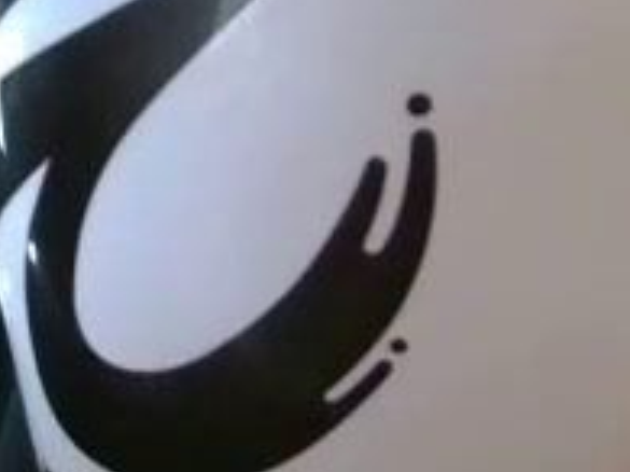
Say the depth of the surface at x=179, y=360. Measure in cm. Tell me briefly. From the lens, the surface at x=179, y=360 is about 6.8 cm away.
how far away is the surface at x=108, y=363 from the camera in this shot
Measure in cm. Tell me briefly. The distance between the lens and the surface at x=108, y=363 is 7.1 cm.
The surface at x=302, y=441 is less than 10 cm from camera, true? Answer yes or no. yes
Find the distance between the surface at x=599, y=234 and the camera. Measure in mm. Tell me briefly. The surface at x=599, y=234 appears at a camera distance of 65 mm.
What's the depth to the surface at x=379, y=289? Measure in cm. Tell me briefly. The surface at x=379, y=289 is at a depth of 6.5 cm.
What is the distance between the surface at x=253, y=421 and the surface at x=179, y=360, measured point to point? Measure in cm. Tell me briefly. Taking depth into account, the surface at x=253, y=421 and the surface at x=179, y=360 are 0.6 cm apart.
